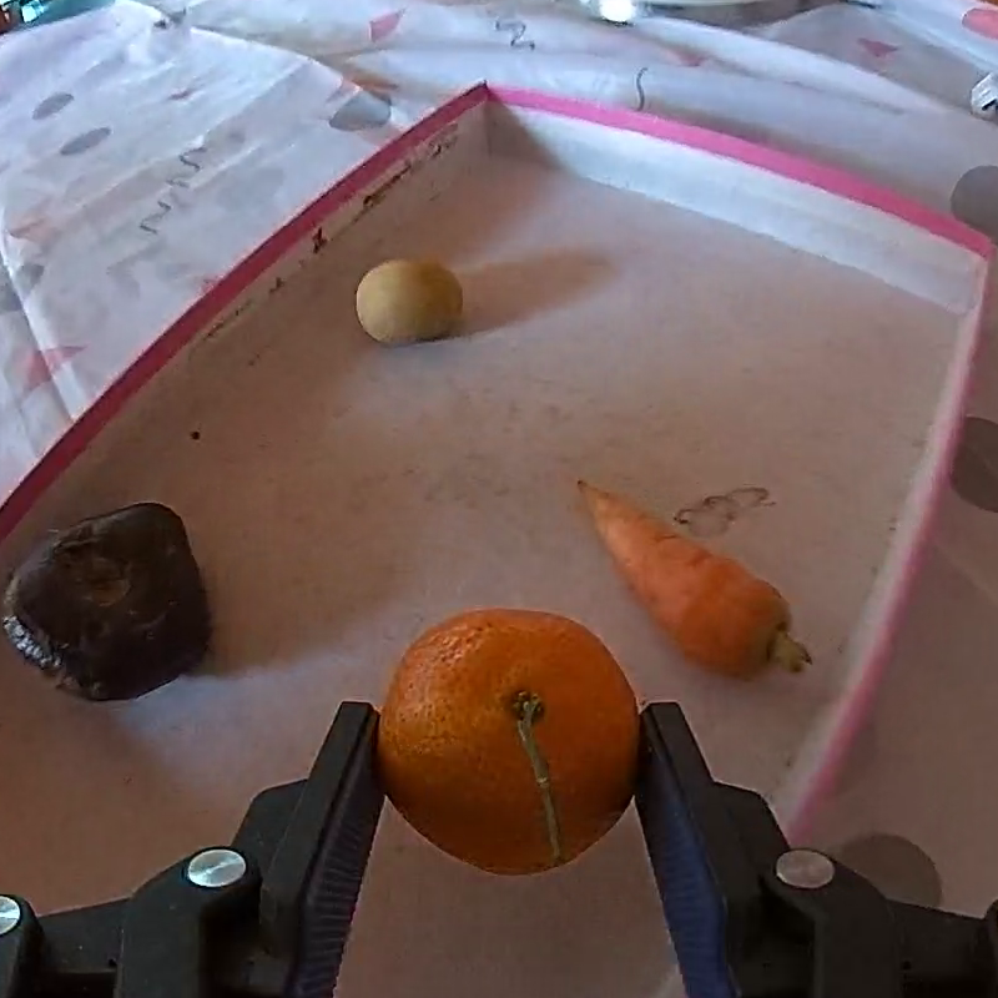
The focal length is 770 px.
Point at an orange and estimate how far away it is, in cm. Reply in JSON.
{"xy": [512, 740], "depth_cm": 9.9}
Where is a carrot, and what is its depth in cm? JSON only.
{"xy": [692, 590], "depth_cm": 14.8}
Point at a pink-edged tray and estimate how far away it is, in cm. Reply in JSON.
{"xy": [937, 442], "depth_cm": 15.9}
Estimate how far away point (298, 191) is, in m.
0.278
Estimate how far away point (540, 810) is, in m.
0.099
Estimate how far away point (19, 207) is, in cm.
31.8
